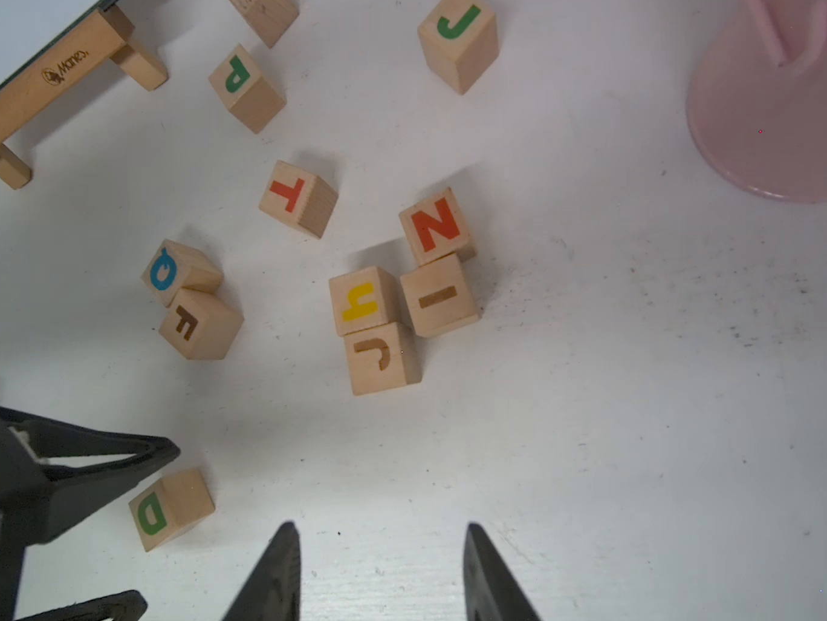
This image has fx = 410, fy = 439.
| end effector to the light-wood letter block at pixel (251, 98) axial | 219 mm |
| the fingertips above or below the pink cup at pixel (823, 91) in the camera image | below |
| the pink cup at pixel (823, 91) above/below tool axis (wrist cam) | 90 mm up |
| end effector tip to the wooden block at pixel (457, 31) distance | 219 mm |
